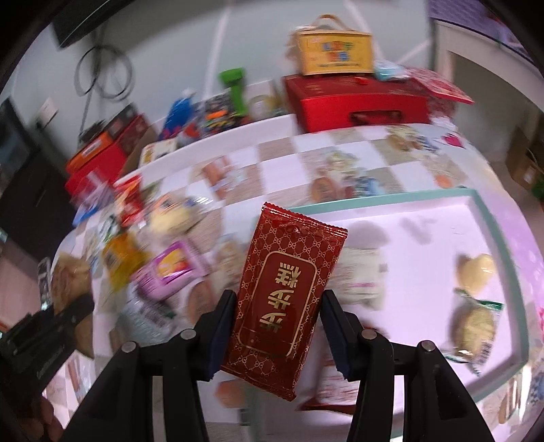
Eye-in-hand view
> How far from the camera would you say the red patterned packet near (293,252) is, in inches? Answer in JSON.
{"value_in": 4.9}
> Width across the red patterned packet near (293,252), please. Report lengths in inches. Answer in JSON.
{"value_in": 1.9}
